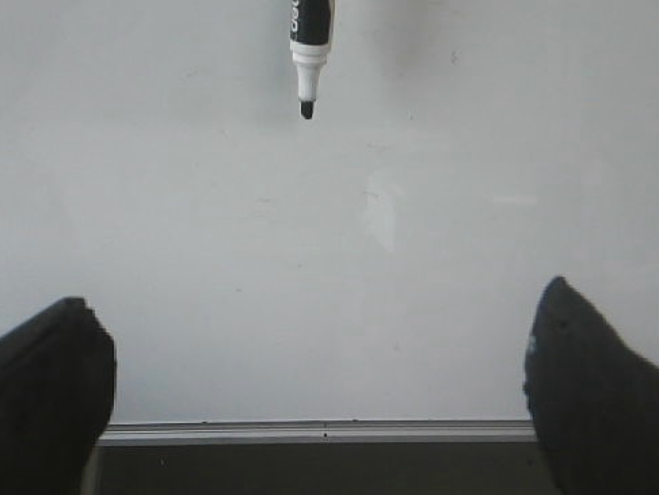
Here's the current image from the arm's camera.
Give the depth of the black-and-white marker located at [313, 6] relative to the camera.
The black-and-white marker located at [313, 6] sits about 0.22 meters away.
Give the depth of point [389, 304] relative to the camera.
Point [389, 304] sits about 0.34 meters away.
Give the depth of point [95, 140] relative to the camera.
Point [95, 140] sits about 0.28 meters away.
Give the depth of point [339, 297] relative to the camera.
Point [339, 297] sits about 0.33 meters away.
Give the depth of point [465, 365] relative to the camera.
Point [465, 365] sits about 0.37 meters away.
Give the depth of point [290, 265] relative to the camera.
Point [290, 265] sits about 0.32 meters away.
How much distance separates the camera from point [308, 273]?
That's 0.32 meters.
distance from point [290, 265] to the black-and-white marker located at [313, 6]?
About 0.14 meters apart.
